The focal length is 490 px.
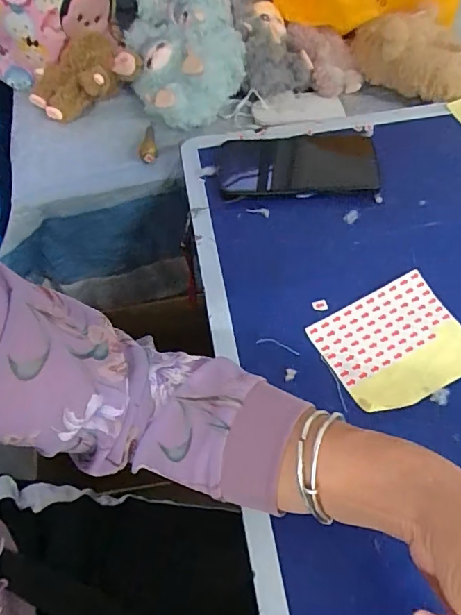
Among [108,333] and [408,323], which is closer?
[108,333]

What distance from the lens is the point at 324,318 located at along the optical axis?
428 mm

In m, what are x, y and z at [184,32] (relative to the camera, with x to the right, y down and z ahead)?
(-0.054, -0.319, 0.565)

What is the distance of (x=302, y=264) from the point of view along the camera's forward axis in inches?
18.14

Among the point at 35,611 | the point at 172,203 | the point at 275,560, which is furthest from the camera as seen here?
the point at 172,203

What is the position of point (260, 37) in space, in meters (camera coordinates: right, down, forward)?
(0.035, -0.312, 0.561)

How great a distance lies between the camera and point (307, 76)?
0.59 m

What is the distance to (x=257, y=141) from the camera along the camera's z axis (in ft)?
1.74

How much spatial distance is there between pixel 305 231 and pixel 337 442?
0.796 ft

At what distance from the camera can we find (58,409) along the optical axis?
293mm

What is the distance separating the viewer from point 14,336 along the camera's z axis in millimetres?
269

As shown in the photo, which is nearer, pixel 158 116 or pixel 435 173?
pixel 435 173

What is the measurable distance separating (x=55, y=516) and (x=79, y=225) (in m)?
0.32

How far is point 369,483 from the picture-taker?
0.27 meters

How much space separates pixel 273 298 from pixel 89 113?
34.0 centimetres

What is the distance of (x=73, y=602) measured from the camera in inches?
17.12

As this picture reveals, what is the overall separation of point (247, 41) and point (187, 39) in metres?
0.07

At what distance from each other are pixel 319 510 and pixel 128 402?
0.14 metres

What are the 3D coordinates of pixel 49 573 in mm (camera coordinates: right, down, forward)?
(-166, 244, 445)

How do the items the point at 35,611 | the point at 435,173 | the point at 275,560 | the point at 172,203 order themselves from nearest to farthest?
the point at 275,560 < the point at 35,611 < the point at 435,173 < the point at 172,203

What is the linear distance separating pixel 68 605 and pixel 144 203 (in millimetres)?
410

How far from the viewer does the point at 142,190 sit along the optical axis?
552mm

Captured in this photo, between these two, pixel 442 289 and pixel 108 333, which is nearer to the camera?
pixel 108 333
